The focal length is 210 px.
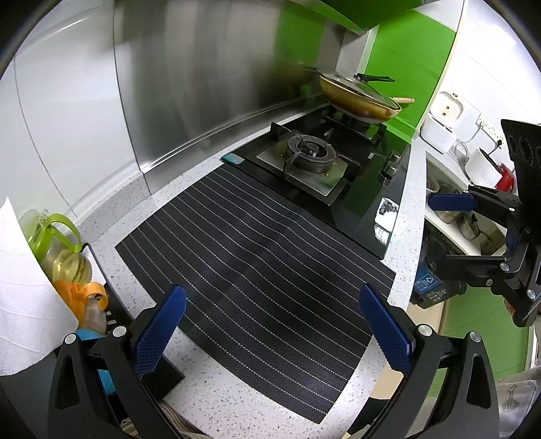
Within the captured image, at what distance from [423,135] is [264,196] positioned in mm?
1054

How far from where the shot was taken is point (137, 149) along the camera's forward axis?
296 mm

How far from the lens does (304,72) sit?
55.3 centimetres

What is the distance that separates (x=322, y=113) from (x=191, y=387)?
2.940 ft

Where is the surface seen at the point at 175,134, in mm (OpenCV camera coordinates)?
(-191, -185, 350)

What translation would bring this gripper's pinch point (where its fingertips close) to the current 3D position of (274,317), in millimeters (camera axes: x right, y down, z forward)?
(3, 92, 145)

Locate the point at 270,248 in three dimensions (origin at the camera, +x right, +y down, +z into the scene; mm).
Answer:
(-3, 34, 339)

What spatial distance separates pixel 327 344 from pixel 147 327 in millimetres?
264

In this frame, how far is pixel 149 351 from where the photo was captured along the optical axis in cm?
6.4

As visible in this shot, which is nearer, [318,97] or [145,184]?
[145,184]

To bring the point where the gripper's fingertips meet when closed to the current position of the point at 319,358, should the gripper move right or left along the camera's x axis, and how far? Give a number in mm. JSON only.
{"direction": "right", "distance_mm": 66}

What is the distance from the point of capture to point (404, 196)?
1.603 feet

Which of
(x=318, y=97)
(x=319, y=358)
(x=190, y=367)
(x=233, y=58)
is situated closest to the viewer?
(x=190, y=367)

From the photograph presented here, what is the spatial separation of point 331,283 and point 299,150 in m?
0.298

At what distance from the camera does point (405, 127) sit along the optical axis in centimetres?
78.1

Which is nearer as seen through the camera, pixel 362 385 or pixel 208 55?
pixel 362 385

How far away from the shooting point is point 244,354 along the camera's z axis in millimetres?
239

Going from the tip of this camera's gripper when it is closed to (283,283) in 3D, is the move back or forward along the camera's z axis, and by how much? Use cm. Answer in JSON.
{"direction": "forward", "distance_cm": 17.7}

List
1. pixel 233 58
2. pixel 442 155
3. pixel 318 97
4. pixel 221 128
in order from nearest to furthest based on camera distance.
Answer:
pixel 233 58, pixel 221 128, pixel 318 97, pixel 442 155

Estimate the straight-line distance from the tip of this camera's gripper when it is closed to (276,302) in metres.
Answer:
0.175

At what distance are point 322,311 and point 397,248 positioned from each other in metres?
0.225

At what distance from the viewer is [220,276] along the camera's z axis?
0.300m

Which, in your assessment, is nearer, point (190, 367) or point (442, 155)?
point (190, 367)

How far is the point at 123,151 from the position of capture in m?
0.272

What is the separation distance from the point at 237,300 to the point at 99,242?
28.7 centimetres

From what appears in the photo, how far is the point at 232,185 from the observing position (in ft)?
1.360

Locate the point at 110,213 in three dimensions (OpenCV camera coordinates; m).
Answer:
(-0.303, -0.027, 0.300)
